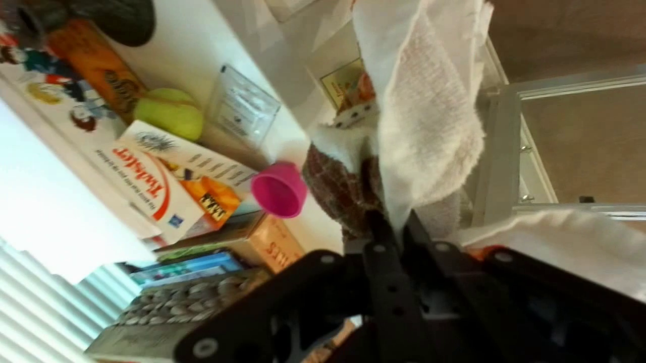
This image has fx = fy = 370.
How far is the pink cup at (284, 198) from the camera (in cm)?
39.0
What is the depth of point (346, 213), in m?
0.162
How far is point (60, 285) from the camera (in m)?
0.556
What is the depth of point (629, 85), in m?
1.044
